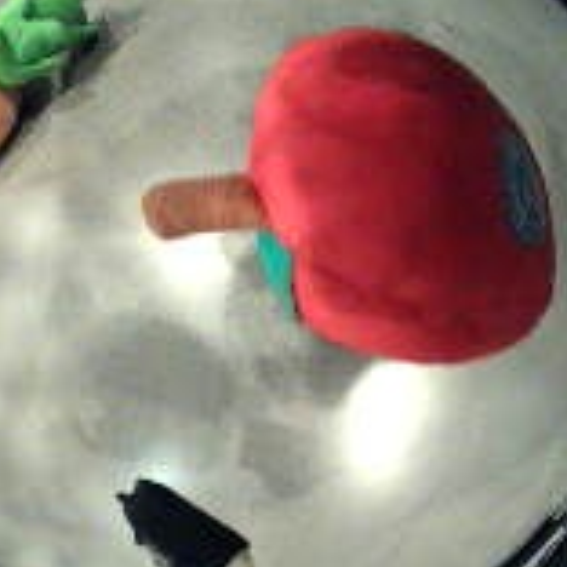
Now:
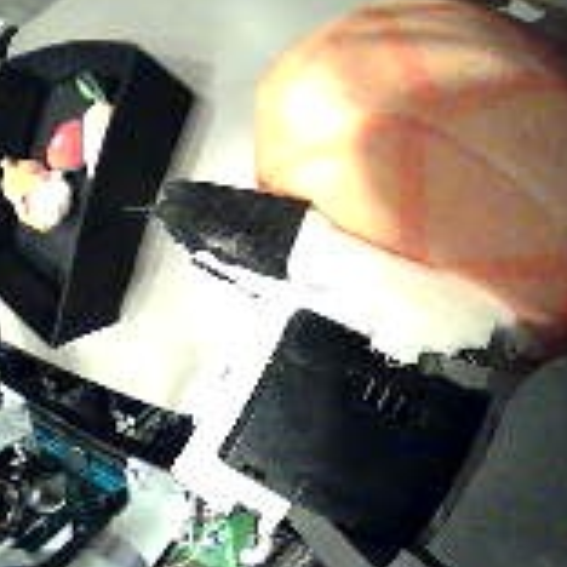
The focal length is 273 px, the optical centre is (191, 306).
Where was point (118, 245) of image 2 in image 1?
out of view
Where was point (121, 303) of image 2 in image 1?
out of view
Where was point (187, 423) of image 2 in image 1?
hidden
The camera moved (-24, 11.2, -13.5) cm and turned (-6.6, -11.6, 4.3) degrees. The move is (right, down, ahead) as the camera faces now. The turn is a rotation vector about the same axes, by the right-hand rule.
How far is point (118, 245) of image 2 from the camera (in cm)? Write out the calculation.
In image 1: out of view, so can't triangulate
Estimated depth ≈ 37.1 cm
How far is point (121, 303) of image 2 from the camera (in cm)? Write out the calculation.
In image 1: out of view, so can't triangulate
Estimated depth ≈ 45.7 cm
